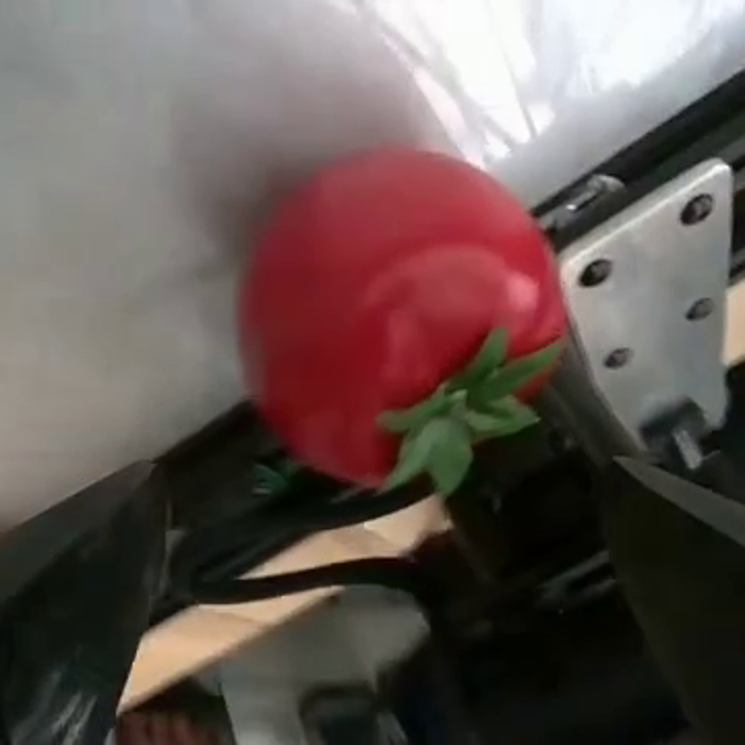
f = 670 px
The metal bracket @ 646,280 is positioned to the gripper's right.
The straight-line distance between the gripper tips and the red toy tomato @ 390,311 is 3.3 cm.
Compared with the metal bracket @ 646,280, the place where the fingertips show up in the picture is lower.
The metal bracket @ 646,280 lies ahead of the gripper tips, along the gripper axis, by 10.7 cm.
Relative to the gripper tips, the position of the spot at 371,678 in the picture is lower.
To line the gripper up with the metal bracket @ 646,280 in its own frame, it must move 1.1 cm up.
